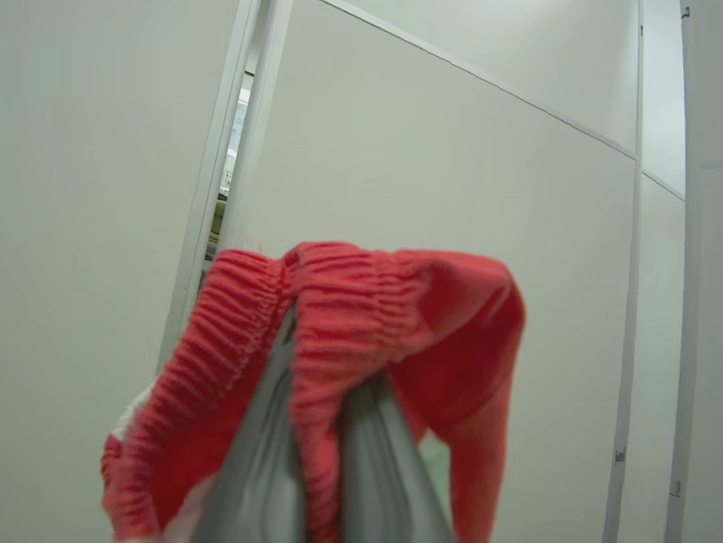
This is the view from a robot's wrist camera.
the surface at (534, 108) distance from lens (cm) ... 83
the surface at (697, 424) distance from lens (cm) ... 84
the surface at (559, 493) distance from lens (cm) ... 84
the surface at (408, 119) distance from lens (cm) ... 67
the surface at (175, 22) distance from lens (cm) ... 49
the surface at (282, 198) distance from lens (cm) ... 55
